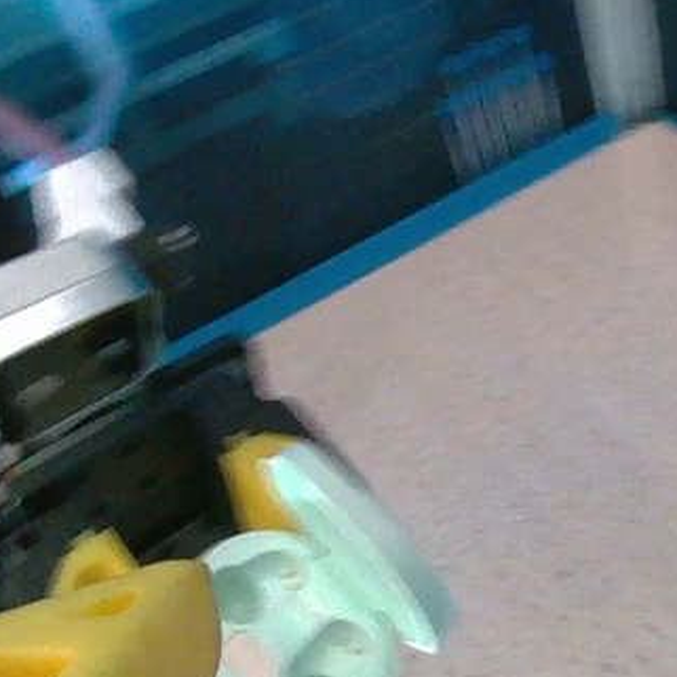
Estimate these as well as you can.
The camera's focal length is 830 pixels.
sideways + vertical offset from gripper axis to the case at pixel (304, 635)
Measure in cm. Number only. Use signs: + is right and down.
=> (-4, 9)
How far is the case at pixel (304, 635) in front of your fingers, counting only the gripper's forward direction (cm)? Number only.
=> 7
